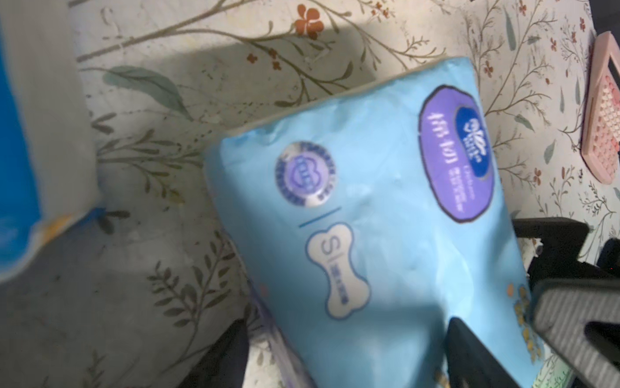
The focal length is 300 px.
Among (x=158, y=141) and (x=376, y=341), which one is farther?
(x=158, y=141)

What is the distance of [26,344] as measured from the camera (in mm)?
98

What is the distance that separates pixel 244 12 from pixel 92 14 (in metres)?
0.050

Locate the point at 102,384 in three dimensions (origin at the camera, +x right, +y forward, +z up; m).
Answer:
(-0.063, 0.106, -0.054)

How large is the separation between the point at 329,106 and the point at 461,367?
0.246ft

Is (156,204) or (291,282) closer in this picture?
(291,282)

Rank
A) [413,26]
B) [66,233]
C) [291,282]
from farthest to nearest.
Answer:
1. [413,26]
2. [66,233]
3. [291,282]

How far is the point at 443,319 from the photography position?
88 mm

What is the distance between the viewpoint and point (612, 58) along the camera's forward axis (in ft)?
0.963

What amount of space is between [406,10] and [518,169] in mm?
152

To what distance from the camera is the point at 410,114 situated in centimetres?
8.4

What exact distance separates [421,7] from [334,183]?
15.9 centimetres

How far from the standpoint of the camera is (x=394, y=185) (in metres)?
0.080

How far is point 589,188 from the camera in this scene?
0.292 m

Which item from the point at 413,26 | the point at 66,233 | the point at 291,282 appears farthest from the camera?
the point at 413,26

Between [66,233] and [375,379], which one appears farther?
[66,233]

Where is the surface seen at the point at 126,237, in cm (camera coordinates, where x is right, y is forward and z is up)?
(-5.9, 10.7, -1.3)

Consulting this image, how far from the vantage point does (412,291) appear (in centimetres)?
8.2

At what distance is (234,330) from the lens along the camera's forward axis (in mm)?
94

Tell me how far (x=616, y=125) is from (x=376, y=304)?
0.415m

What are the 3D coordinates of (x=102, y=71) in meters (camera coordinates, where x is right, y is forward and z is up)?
(-0.066, 0.102, 0.038)

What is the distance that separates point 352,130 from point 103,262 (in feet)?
0.289

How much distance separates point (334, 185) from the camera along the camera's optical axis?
0.073m
